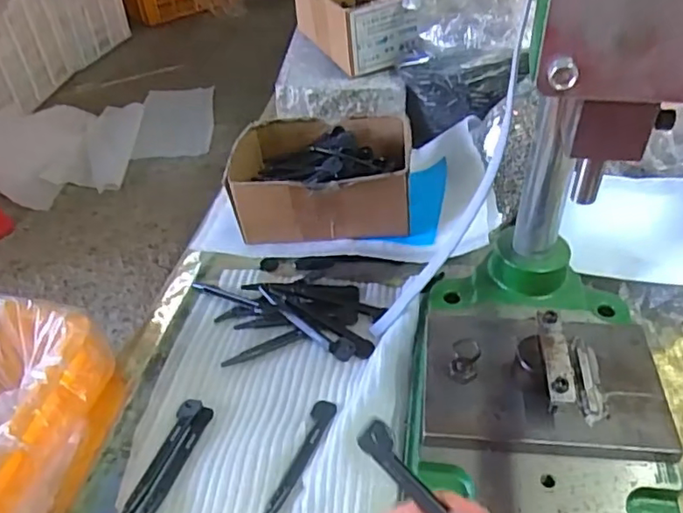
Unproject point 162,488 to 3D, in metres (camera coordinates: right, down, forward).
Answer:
(-0.114, 0.148, 0.370)

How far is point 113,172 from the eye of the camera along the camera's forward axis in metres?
1.522

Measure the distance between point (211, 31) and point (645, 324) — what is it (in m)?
2.053

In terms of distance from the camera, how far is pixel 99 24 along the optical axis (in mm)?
1925

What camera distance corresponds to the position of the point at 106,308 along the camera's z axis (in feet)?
4.003

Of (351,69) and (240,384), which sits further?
(351,69)

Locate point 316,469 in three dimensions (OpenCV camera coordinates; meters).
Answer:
(-0.016, 0.138, 0.371)

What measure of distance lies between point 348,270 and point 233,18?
6.508ft

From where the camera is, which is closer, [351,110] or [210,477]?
[210,477]

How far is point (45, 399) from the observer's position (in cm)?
39.8

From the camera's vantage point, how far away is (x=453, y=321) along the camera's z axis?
0.404m

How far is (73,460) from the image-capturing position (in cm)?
40.8

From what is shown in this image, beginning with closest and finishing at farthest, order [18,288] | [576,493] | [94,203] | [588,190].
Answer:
1. [588,190]
2. [576,493]
3. [18,288]
4. [94,203]

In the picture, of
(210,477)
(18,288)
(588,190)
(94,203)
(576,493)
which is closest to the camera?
(588,190)

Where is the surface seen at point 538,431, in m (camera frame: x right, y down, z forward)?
(0.117, 0.104, 0.335)

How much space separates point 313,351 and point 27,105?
1554 millimetres

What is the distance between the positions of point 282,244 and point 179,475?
0.229 metres

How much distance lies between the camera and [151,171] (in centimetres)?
151.2

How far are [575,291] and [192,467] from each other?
1.012 ft

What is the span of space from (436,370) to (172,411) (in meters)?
0.192

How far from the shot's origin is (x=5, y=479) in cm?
37.6

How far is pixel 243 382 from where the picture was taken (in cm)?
43.7

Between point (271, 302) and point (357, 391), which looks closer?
point (357, 391)
